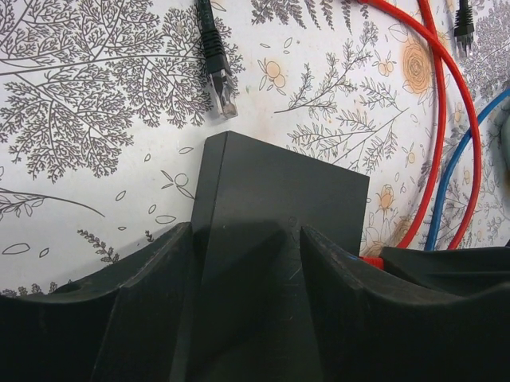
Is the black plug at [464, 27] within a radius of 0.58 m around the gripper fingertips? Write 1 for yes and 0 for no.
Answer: 1
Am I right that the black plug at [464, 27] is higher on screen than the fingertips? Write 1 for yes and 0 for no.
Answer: 1
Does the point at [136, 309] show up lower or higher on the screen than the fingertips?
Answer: lower
